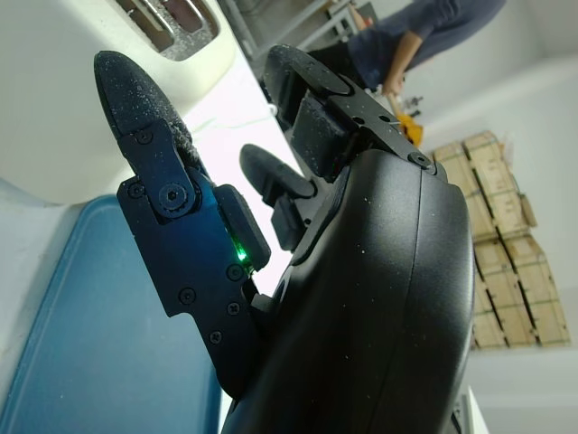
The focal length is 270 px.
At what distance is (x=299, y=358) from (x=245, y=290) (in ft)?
0.081

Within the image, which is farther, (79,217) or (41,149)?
(79,217)

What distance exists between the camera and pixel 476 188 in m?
2.958

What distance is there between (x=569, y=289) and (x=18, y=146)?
14.262ft

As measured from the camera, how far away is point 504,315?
300.5 cm

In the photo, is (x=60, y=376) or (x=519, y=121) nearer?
(x=60, y=376)

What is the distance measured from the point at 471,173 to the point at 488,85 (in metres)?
1.056

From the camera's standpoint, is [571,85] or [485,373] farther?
[485,373]

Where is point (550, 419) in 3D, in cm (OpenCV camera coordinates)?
(308.0, 234.4, 286.7)

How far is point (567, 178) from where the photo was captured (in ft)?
8.863

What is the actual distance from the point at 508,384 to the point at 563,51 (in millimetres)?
3694

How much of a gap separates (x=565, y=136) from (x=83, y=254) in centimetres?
400.9

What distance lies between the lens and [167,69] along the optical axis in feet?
0.430

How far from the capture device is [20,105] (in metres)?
0.133

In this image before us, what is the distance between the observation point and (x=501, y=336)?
3047 millimetres

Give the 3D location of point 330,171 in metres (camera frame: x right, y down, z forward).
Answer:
(0.018, -0.015, 0.097)

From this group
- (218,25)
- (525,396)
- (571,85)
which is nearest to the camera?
(218,25)

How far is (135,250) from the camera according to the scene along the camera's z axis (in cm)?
24.7

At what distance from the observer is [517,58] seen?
287.4cm

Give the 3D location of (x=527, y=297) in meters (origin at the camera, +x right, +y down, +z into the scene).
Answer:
(2.701, 0.918, 2.887)

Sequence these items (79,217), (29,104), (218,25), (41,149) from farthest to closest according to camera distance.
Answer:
1. (79,217)
2. (218,25)
3. (41,149)
4. (29,104)

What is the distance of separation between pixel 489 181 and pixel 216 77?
3.560m

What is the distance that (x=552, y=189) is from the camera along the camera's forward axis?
9.077 ft
